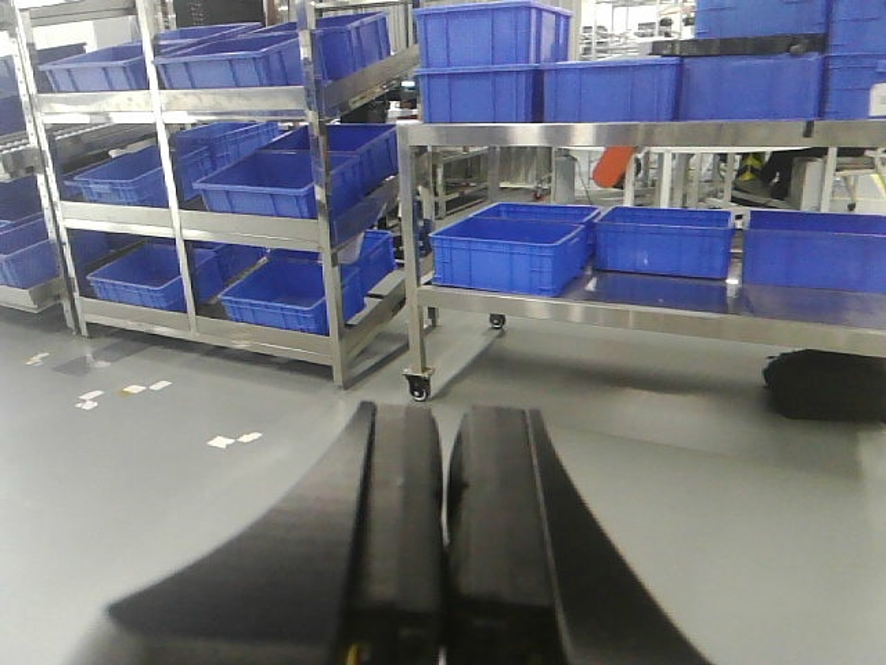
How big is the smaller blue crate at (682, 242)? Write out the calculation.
Actual size ≈ 36.2 cm
Endpoints: (597, 237), (730, 245)
Size in the image = √((730 - 597)² + (245 - 237)²) = 133 px
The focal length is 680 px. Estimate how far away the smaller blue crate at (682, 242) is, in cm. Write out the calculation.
Depth = focal length × actual size / size in the image = 680 × 36.2 / 133 = 185.1 cm
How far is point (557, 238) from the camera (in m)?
2.164
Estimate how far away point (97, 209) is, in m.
2.585
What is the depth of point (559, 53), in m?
1.954
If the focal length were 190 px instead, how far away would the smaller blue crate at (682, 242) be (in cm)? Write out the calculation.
Depth = focal length × actual size / size in the image = 190 × 36.2 / 133 = 51.7 cm
